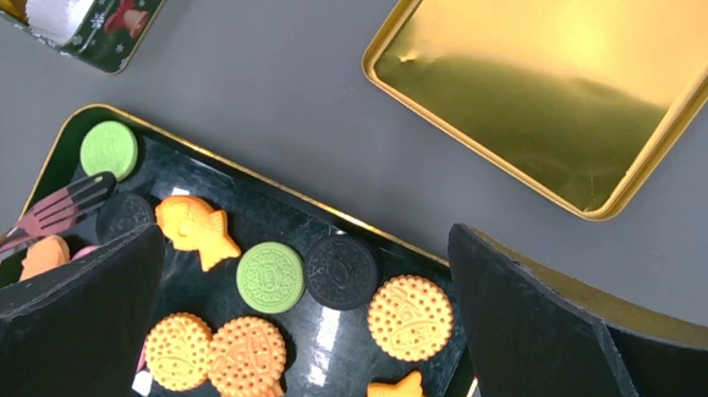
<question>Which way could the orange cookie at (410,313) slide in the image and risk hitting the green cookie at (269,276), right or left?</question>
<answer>Left.</answer>
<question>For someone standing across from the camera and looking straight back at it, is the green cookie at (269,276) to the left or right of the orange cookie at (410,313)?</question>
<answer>Right.</answer>
